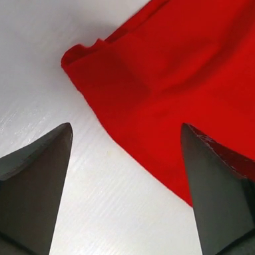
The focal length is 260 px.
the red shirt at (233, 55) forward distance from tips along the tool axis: 7.4 cm.
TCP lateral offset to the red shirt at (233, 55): Right by 8.4 cm.
